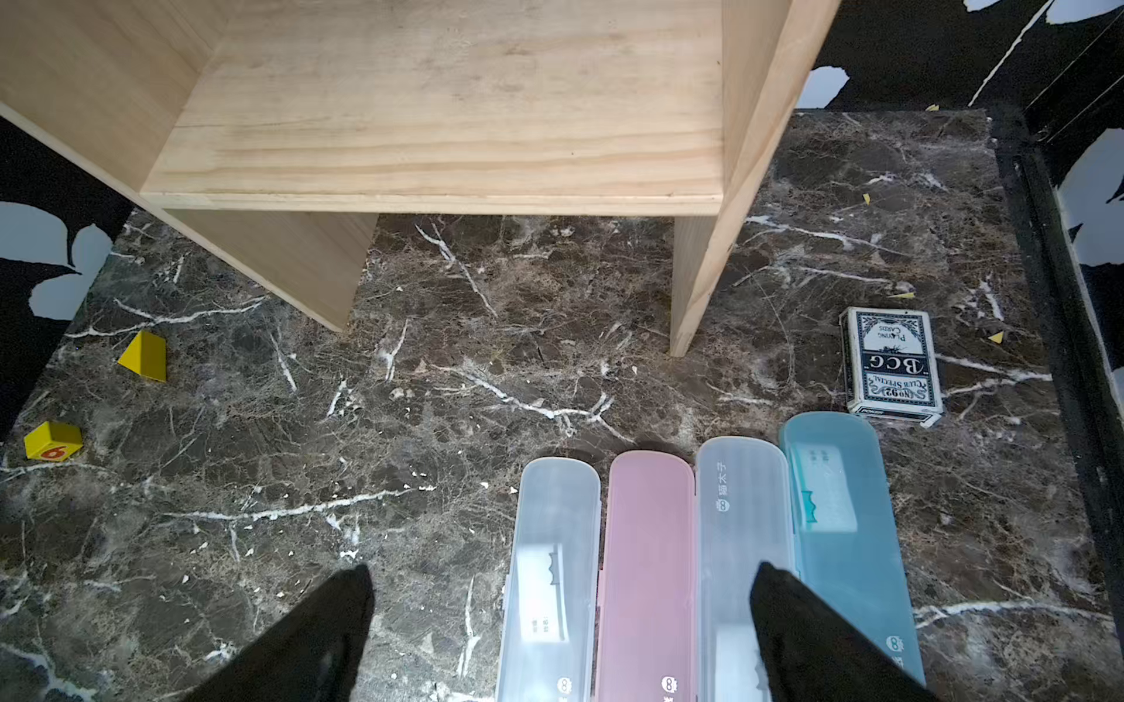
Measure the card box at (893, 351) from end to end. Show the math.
Real span ≈ 9.4 cm
Endpoints: (893, 310), (895, 418)
Span in pixels = √((895 − 893)² + (418 − 310)²) = 108 px
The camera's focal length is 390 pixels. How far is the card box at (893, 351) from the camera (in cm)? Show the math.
Depth = focal length × real span ÷ span in pixels = 390 × 9.4 ÷ 108 = 33.9 cm
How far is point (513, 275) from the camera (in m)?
0.46
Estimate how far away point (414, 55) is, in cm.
27.9
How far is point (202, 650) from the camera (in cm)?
37.0
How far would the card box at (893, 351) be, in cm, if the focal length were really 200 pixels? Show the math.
Depth = focal length × real span ÷ span in pixels = 200 × 9.4 ÷ 108 = 17.4 cm
